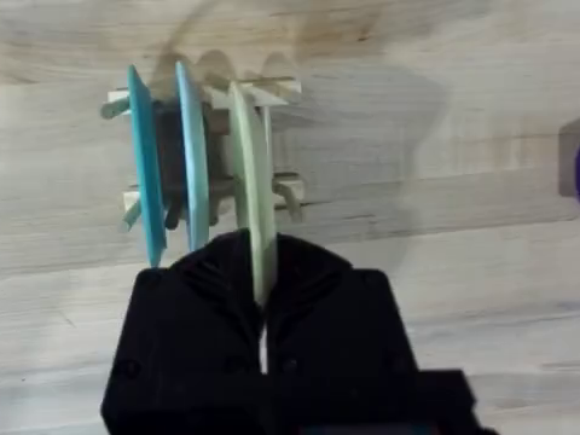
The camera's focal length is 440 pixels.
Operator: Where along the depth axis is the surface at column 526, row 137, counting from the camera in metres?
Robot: 0.343 metres.
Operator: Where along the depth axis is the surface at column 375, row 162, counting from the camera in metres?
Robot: 0.333 metres.
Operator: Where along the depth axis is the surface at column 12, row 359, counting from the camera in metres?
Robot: 0.344 metres.
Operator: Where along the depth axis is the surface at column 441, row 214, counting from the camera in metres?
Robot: 0.354 metres.
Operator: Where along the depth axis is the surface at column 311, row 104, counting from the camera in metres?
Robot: 0.313 metres.
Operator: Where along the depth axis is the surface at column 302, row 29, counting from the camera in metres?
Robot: 0.297 metres.
